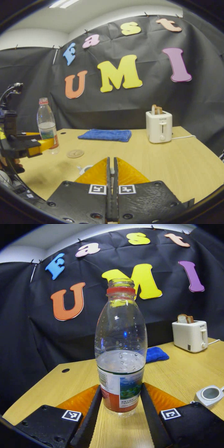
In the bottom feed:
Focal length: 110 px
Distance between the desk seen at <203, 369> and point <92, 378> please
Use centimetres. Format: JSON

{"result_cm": 44.2}

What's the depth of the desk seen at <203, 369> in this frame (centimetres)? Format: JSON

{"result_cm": 25.4}

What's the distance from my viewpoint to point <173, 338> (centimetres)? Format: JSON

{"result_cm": 60.0}

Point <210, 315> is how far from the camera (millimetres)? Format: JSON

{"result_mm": 482}

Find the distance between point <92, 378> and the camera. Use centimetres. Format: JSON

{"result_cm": 41.2}

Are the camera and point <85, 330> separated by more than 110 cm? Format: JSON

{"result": false}

